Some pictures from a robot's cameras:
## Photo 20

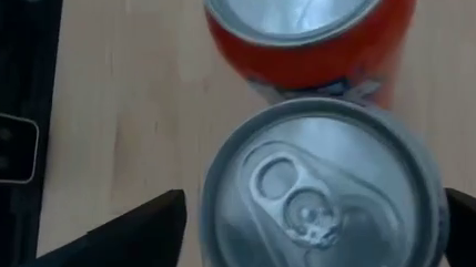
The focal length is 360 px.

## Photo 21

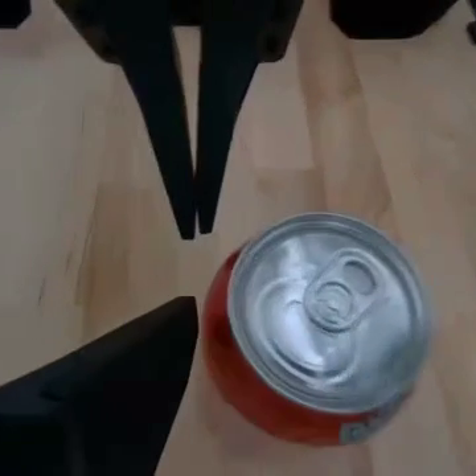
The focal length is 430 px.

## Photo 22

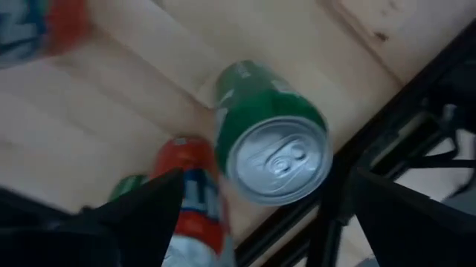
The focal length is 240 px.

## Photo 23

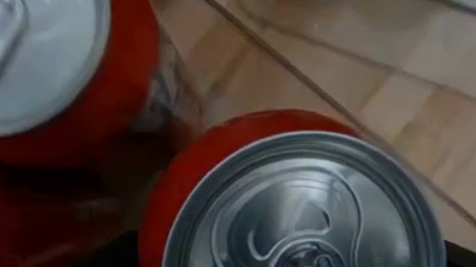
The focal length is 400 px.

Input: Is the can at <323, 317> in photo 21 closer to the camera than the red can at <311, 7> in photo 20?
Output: no
